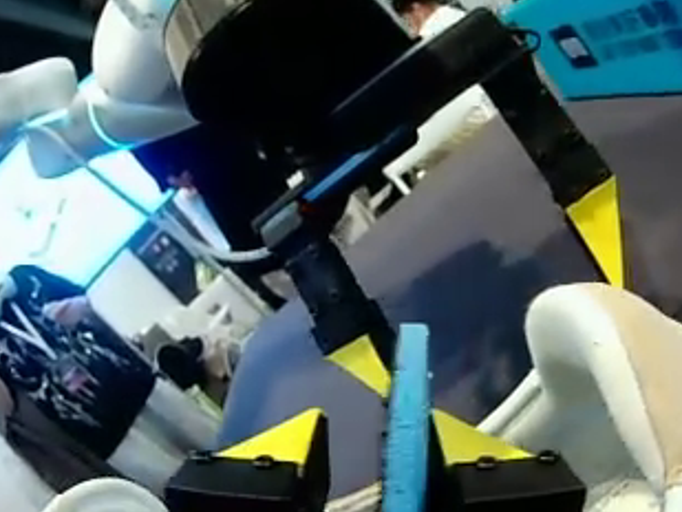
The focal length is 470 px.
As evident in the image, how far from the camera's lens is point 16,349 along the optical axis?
1.30m

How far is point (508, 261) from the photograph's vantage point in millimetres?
366

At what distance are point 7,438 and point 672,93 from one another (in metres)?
3.49

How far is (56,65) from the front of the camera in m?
0.52

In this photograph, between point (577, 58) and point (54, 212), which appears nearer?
point (577, 58)

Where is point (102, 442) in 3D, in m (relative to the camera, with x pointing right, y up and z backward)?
(-0.798, -0.616, -1.308)

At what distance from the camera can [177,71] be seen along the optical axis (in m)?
0.13

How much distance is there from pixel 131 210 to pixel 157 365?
186.2cm

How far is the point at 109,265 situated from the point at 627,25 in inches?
72.84

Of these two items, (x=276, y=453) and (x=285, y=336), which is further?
(x=285, y=336)

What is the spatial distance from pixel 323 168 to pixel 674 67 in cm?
33.8

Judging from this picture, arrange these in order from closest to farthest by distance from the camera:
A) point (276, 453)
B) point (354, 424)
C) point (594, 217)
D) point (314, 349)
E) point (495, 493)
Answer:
point (495, 493)
point (276, 453)
point (594, 217)
point (354, 424)
point (314, 349)

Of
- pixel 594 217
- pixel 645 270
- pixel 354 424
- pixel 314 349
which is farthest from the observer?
pixel 314 349

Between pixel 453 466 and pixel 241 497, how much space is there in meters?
0.04

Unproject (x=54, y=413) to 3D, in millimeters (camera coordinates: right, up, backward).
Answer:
(-979, -534, -1293)

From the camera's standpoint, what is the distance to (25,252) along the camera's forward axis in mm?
1577

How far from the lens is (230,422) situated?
1.917 ft

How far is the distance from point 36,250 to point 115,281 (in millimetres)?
2673

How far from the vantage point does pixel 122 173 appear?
5.489ft

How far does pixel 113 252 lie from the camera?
168.0cm

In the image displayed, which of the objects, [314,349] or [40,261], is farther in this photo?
[40,261]

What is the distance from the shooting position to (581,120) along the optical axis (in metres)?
0.45

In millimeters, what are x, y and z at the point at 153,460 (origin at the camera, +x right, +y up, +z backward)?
(-634, -678, -1357)
